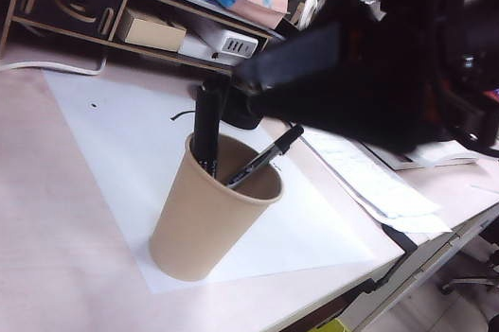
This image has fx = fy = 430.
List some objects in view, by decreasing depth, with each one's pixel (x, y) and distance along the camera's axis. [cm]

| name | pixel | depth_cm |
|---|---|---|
| white paper sheet | [380, 186] | 69.9 |
| white power strip | [193, 46] | 58.5 |
| small cardboard box | [134, 27] | 49.8 |
| white paper sheet | [126, 134] | 43.4 |
| brown paper cup | [202, 218] | 28.2 |

